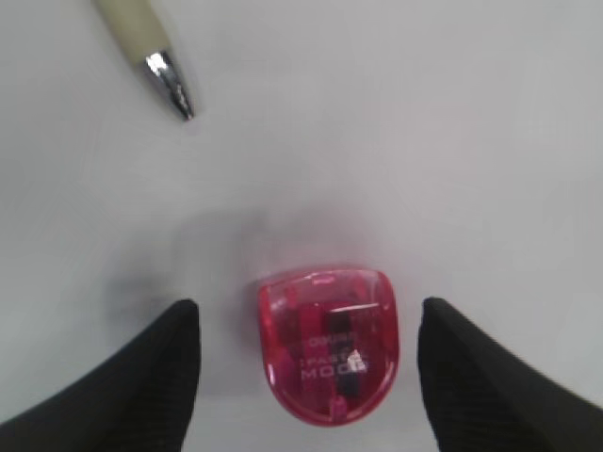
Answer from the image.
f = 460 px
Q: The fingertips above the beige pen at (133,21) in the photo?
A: No.
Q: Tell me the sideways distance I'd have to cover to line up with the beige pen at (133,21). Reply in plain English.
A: With respect to the gripper tips, the lateral displacement of the beige pen at (133,21) is 4.0 cm to the left.
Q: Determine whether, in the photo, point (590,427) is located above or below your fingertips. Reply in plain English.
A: In the photo, point (590,427) is below the fingertips.
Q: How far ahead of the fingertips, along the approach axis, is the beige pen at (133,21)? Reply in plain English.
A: Looking down the gripper's axis, the fingertips are behind the beige pen at (133,21) by 1.0 cm.
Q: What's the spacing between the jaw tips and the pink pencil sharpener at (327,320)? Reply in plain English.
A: The distance from the fingertips to the pink pencil sharpener at (327,320) is 0.7 cm.
